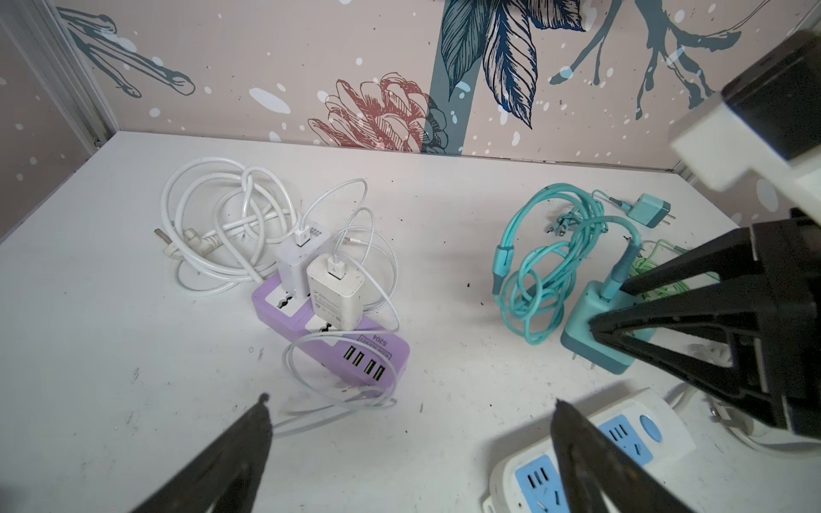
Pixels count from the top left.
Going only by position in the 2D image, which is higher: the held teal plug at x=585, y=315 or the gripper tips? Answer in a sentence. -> The held teal plug at x=585, y=315 is higher in the 2D image.
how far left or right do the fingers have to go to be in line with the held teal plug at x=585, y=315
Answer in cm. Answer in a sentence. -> The lateral move that lines the hand up with the held teal plug at x=585, y=315 is 11.4 cm to the right.
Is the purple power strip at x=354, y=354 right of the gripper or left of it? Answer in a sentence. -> Compared with the jaws, the purple power strip at x=354, y=354 is off to the left.
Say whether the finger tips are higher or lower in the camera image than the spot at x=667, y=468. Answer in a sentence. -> The finger tips are higher in the camera image.
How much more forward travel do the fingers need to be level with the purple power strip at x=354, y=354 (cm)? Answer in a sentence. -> Only counting the approach direction, the purple power strip at x=354, y=354 is forward of the fingertip plane by 12.8 cm.
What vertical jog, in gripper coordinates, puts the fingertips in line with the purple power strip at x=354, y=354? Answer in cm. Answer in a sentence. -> The up/down move of the end effector in its own frame that lines it up with the purple power strip at x=354, y=354 is 10.5 cm down.
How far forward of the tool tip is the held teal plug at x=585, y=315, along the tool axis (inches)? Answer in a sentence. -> Moving straight along its axis, the tool tip reaches the level of the held teal plug at x=585, y=315 after 3.4 in.
